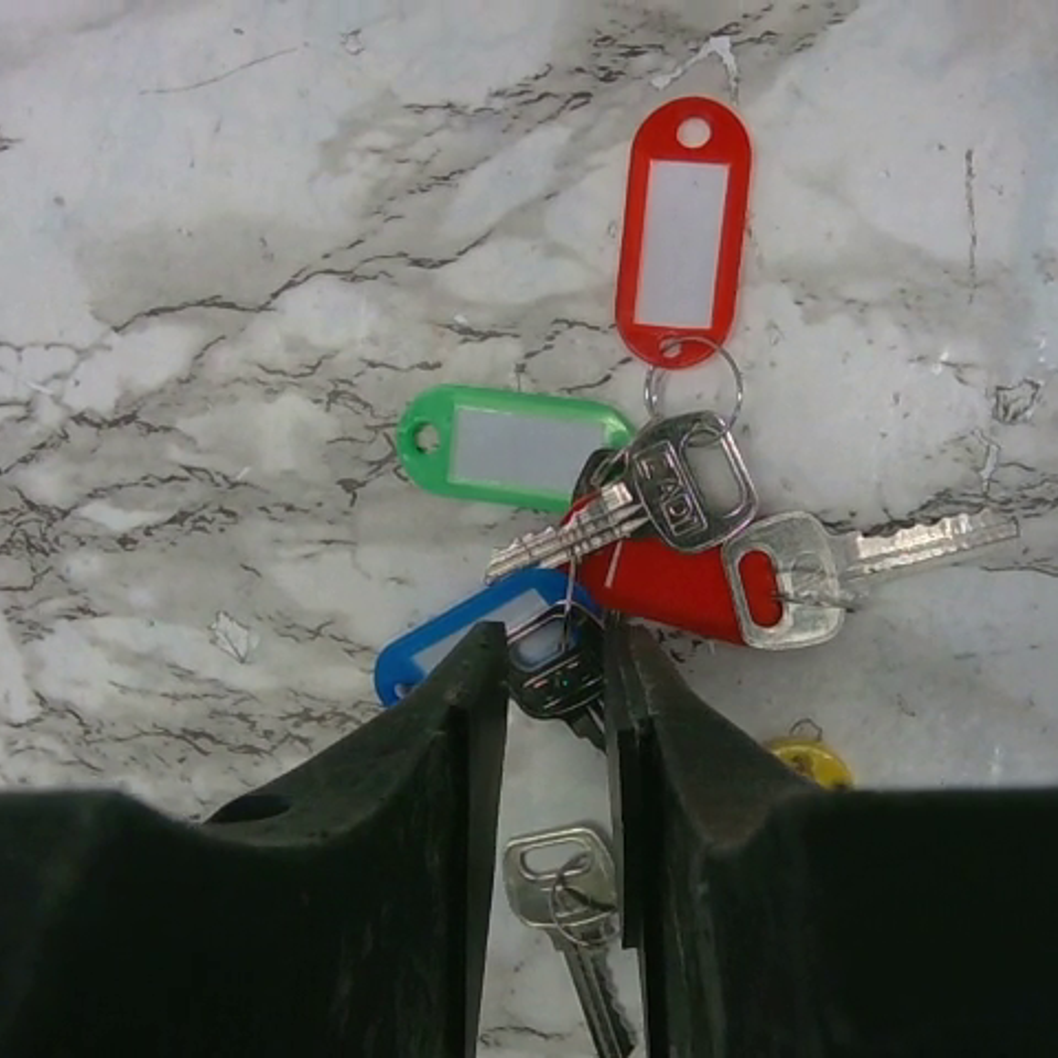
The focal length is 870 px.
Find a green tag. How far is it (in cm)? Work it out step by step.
Location: (512, 448)
Opposite edges: (395, 434), (585, 458)
Apparent size = √((585 - 395)² + (458 - 434)²) = 192 px
Actual size ≈ 3.9 cm
Depth = focal length · actual size / apparent size = 870 · 3.9 / 192 = 17.7 cm
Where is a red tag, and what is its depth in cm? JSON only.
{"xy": [686, 221], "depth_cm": 15.7}
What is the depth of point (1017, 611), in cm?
15.7
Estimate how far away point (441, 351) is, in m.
0.171
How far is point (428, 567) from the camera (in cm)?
17.6
